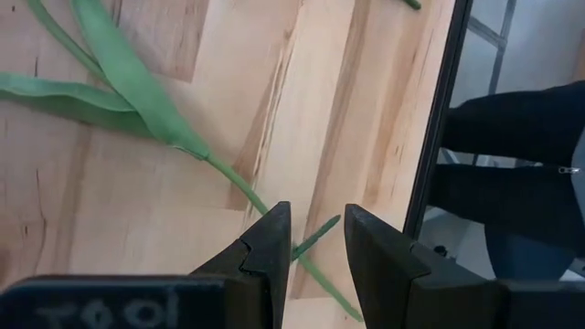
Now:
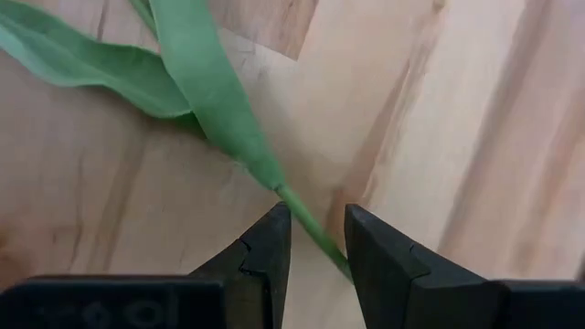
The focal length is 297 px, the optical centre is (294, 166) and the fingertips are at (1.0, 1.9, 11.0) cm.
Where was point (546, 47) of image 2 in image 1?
[366, 56]
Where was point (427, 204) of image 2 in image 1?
[299, 170]
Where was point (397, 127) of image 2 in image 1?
[270, 121]
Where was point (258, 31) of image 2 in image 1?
[160, 66]
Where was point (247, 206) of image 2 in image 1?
[172, 185]
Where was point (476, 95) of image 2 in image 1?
[323, 93]
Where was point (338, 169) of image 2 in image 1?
[234, 153]
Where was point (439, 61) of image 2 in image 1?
[294, 73]
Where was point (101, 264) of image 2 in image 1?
[64, 250]
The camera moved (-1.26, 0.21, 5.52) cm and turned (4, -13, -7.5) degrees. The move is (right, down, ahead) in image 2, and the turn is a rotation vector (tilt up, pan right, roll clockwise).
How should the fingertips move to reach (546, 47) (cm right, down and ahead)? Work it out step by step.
Match in image 1: (366, 56)
Lens distortion: small
With the camera's turn undone = (366, 56) rotated by (-4, 13, 7.5) degrees = (454, 86)
Shift in x = 454 - 546 = -92 px
Pixels from centre = 454 - 294 = 160 px
Depth = (focal length * move right - pixels from centre * move ahead) / shift = (297 * (-1.26) - 160 * 5.52) / (-92) = (-374.22 - 883.2) / (-92) = -1257.42 / (-92) = 13.7 cm
Right of the camera ~ 11.8 cm
Down from the camera ~ -5.6 cm
Offset = (right, down, depth) - fingertips = (11.8, -5.6, 13.7) - (1.0, 1.9, 11.0) = (10.8, -7.5, 2.7) cm
Would closing now pinch that exact spot? no
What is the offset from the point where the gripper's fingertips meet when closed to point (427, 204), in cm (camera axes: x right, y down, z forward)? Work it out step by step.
Match in image 1: (299, 170)
Lens distortion: small
With the camera's turn undone = (299, 170) rotated by (-4, 13, 7.5) degrees = (366, 196)
Shift in x = 366 - 427 = -61 px
Pixels from centre = 366 - 294 = 72 px
Depth = (focal length * move right - pixels from centre * move ahead) / shift = (297 * (-1.26) - 72 * 5.52) / (-61) = (-374.22 - 397.44) / (-61) = -771.66 / (-61) = 12.7 cm
Right of the camera = (x - centre x) * depth / focal length = (427 - 294) * 12.7 / 297 = 5.7 cm
Down from the camera = (y - centre y) * depth / focal length = (204 - 166) * 12.7 / 297 = 1.6 cm
Offset = (right, down, depth) - fingertips = (5.7, 1.6, 12.7) - (1.0, 1.9, 11.0) = (4.7, -0.3, 1.7) cm
Would closing now pinch that exact spot? no
